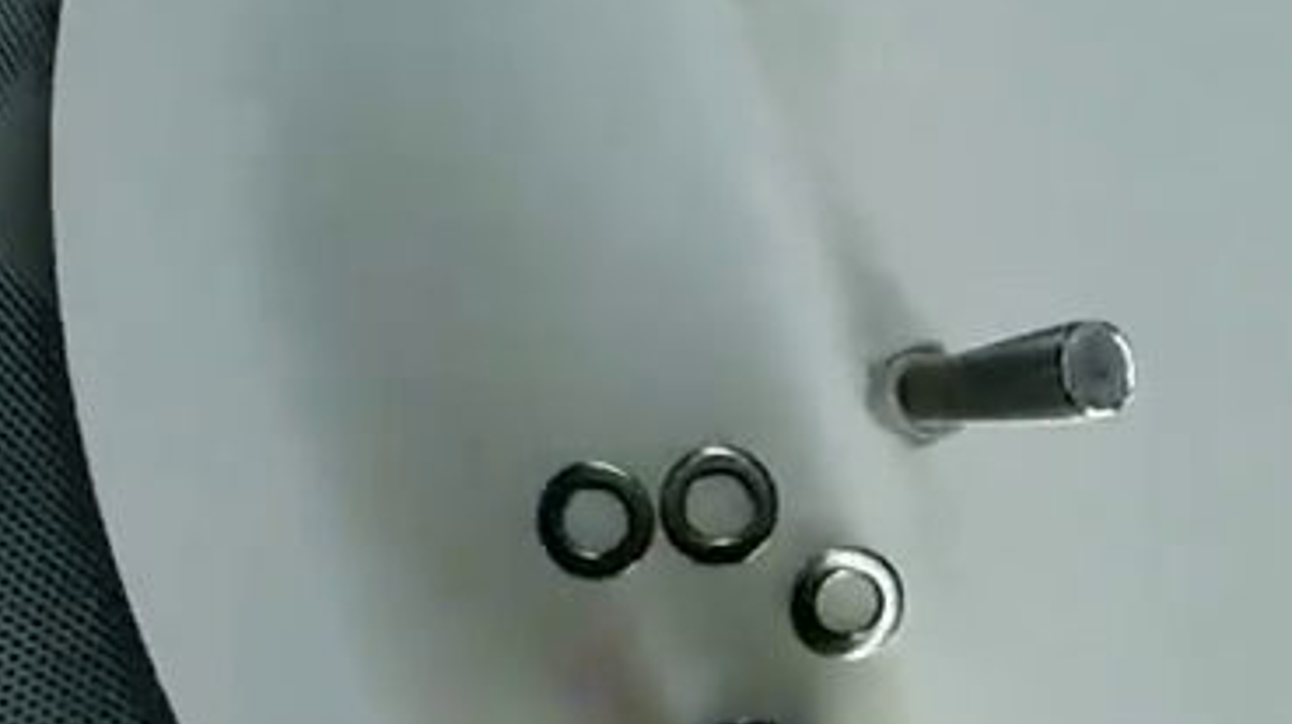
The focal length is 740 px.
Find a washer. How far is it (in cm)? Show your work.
Position in the image: (716, 459)
Edges: (677, 463), (761, 547)
Size in pixels = √((761 - 677)² + (547 - 463)²) = 119 px
Actual size ≈ 2.0 cm
Distance = focal length × actual size / size in pixels = 740 × 2.0 / 119 = 12.4 cm
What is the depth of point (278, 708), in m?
0.12
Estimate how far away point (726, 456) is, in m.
0.12
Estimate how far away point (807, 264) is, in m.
0.12
